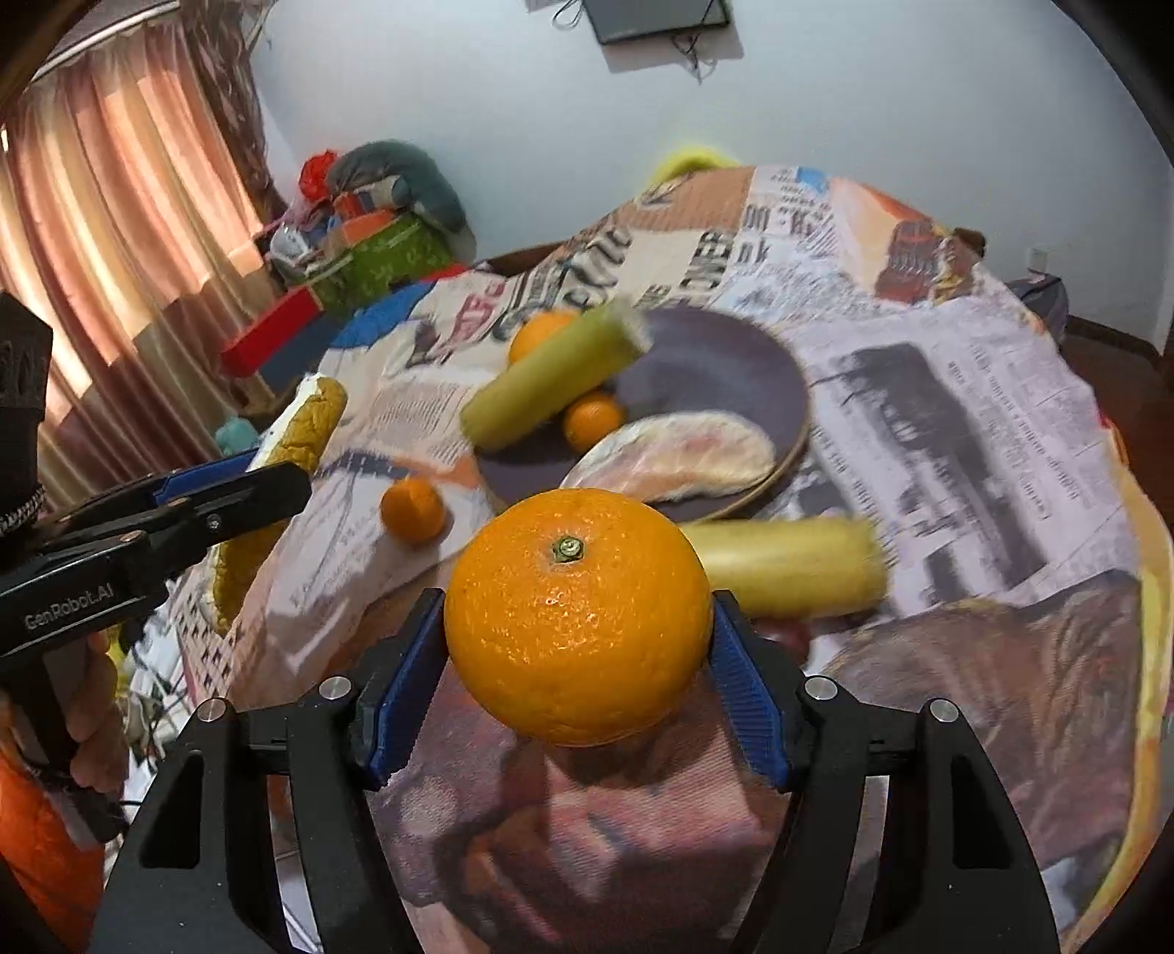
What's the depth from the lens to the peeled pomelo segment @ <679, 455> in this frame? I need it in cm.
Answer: Roughly 20.4 cm from the viewpoint.
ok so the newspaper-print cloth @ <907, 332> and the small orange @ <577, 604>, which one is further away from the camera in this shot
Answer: The newspaper-print cloth is the farther one.
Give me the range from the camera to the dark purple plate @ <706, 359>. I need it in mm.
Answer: 267 mm.
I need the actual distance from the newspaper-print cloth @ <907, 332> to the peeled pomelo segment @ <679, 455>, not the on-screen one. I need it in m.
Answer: It's about 0.211 m.
